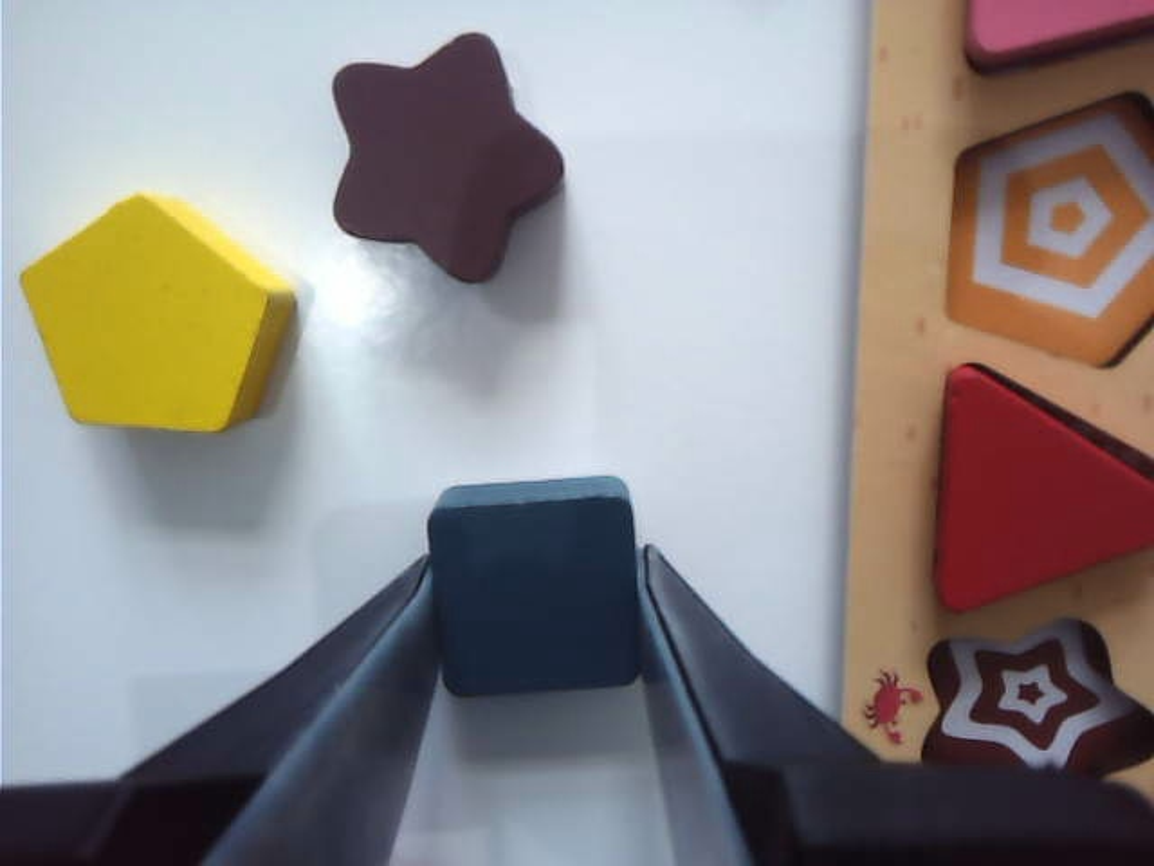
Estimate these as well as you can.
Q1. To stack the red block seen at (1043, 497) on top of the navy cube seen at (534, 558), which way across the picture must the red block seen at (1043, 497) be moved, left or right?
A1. left

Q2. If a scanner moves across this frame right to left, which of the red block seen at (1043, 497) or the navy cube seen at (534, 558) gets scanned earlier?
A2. the red block

